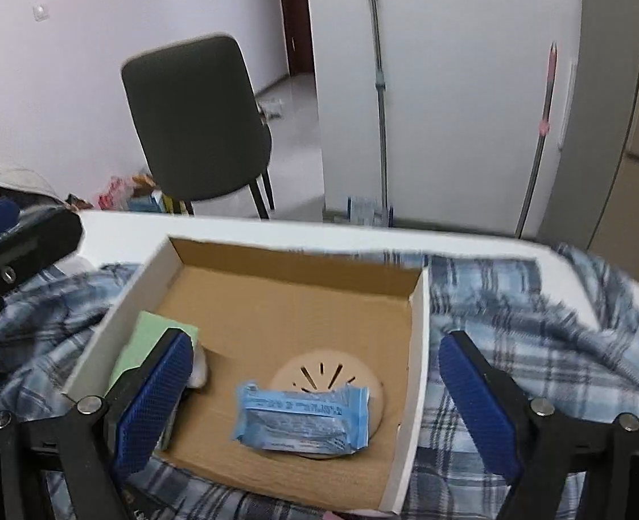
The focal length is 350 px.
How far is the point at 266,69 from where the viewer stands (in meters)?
3.264

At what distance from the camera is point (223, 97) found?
897 millimetres

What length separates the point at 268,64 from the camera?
10.720 feet

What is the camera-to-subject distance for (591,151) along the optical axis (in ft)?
2.513

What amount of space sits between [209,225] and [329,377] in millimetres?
260

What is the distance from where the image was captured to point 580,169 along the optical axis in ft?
2.824

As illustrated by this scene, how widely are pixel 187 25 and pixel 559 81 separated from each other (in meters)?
2.389

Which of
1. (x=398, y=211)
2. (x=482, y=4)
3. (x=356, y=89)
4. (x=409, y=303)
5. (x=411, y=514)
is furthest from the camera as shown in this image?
(x=398, y=211)

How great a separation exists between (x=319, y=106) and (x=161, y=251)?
1.122 m

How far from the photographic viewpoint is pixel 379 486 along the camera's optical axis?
19.0 centimetres

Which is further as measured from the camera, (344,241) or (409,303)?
(344,241)

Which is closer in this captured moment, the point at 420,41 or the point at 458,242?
the point at 458,242

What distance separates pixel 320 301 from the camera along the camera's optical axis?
0.302m

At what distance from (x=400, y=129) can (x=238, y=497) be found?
1274 mm

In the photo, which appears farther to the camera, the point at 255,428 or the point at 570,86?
the point at 570,86

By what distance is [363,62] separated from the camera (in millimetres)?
1093

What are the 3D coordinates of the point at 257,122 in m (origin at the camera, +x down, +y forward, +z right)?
(-0.445, 1.065, -0.202)

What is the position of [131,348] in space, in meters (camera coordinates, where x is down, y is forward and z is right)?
(0.074, 0.247, -0.150)

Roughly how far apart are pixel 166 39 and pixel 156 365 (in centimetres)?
253.3

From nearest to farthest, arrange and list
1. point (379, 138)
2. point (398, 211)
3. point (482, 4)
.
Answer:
point (482, 4) < point (379, 138) < point (398, 211)

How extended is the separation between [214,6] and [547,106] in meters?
2.664

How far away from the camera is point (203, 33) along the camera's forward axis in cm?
220.0

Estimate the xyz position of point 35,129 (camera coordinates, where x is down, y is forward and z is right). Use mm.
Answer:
(-603, 1181, -1371)
